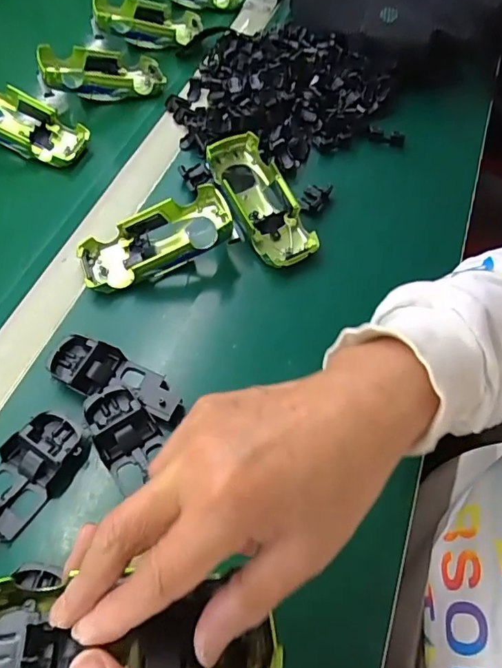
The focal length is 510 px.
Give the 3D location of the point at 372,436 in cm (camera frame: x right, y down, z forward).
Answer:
(5.1, 4.3, 21.2)

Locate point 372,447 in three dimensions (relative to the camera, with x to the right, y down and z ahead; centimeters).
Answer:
(5.1, 4.7, 21.0)

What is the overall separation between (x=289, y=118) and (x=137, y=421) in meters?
0.353

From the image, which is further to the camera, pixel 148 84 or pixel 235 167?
pixel 148 84

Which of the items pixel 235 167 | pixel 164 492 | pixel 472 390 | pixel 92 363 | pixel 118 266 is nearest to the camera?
pixel 164 492

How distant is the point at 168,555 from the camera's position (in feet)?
0.631

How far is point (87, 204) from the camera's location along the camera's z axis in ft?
1.732

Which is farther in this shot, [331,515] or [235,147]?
[235,147]

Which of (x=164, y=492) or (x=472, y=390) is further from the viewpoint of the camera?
(x=472, y=390)

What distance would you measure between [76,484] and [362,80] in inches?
20.32

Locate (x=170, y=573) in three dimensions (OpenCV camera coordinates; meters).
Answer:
(-0.030, 0.091, 0.191)

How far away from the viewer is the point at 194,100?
563mm

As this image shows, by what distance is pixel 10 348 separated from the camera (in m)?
0.395

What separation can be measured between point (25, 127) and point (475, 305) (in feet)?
1.621

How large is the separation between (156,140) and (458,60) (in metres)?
0.370

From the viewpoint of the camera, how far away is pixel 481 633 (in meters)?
0.281

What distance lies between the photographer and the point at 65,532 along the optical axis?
33.0 cm

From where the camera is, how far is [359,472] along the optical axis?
8.15 inches

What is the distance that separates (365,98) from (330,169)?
10.5cm

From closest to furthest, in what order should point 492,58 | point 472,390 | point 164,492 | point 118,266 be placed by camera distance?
point 164,492 < point 472,390 < point 118,266 < point 492,58

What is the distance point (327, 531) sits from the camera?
0.203 metres

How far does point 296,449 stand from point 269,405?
0.093 feet

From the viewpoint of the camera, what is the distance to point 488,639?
27.7cm
